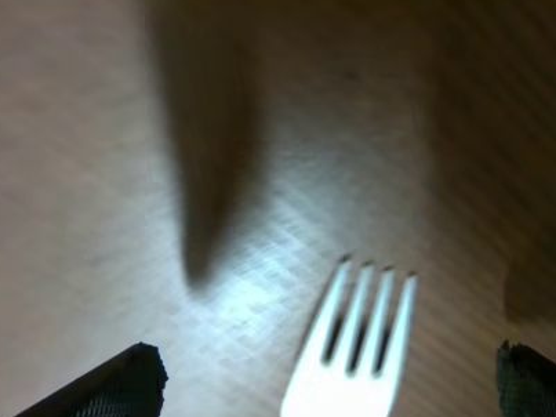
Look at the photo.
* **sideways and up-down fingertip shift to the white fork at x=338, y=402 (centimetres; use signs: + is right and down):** +0.4, +2.1
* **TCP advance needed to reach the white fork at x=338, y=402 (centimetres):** 1.0
